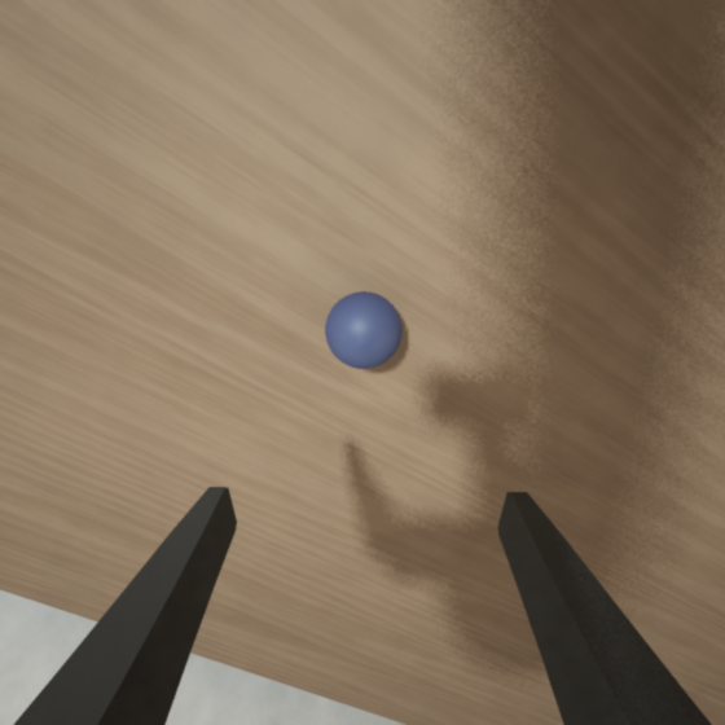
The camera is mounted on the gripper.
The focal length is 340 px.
Depth estimate for the ball at column 363, row 330, please.

Approximately 151mm.

the depth at the point at column 290, row 352?

The depth is 201mm.

Along the viewing direction, how far away is the point at column 539, row 282?

I'd estimate 173mm.

Estimate how far from the lens the point at column 488, row 413 is.

It's 212mm away.

Which has the lower depth value, the point at column 168, row 523 or the point at column 622, row 133?

It's the point at column 622, row 133.

At what distance from the camera does the point at column 629, row 522 appear?

About 249mm.

